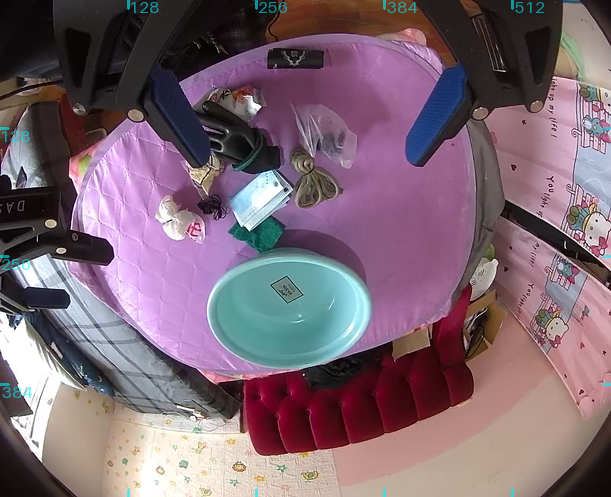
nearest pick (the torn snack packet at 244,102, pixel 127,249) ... the torn snack packet at 244,102
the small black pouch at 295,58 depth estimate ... 25.5 cm
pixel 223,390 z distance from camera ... 113.4 cm
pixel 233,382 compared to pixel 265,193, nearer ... pixel 265,193
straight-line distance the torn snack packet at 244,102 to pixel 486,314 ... 144.5 cm
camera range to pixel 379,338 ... 54.6 cm
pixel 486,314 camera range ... 98.5 cm
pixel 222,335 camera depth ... 36.3 cm
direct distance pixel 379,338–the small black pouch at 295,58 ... 62.0 cm
